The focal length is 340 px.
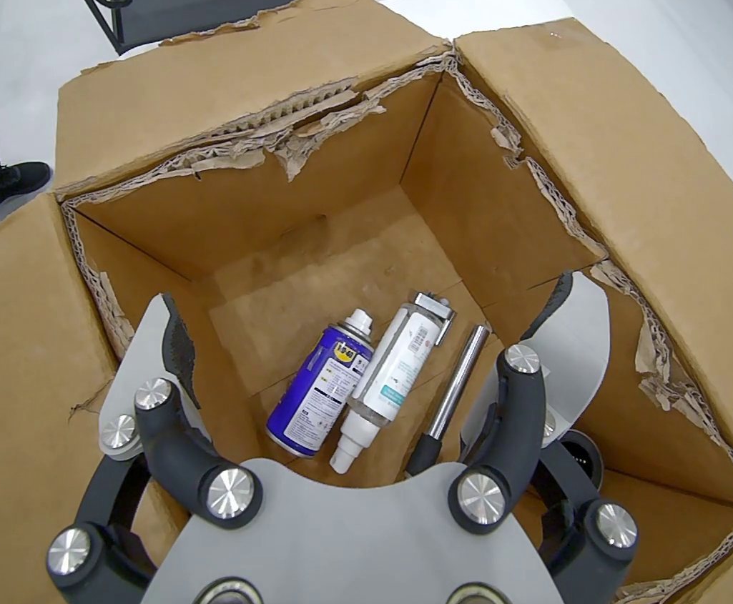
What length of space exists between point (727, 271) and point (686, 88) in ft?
5.796

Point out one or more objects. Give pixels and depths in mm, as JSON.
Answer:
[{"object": "white pump bottle", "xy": [389, 373], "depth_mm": 270}, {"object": "box", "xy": [474, 181], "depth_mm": 240}, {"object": "blue spray can", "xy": [322, 389], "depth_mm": 258}, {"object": "black handle", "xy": [458, 381], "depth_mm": 301}]

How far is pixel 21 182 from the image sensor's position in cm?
91.6

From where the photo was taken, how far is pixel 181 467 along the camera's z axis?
0.073 metres

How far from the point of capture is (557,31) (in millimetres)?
205

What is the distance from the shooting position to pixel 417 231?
33.0cm

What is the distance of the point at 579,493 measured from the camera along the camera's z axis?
0.259 ft

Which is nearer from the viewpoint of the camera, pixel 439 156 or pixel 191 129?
pixel 191 129

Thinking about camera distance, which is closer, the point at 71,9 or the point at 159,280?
the point at 159,280

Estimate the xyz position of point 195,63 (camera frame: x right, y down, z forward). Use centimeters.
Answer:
(-11.0, -14.9, 19.9)

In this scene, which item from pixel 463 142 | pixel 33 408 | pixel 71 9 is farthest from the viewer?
pixel 71 9

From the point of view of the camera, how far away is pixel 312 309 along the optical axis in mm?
310

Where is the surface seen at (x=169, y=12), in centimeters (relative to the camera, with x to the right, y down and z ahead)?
(-69.2, -99.3, 104.9)

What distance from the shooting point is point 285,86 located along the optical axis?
18.5 centimetres

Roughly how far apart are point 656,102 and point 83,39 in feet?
5.534

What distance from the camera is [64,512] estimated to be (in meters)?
0.139

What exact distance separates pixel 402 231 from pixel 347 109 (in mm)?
149

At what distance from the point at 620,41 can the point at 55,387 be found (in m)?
1.979
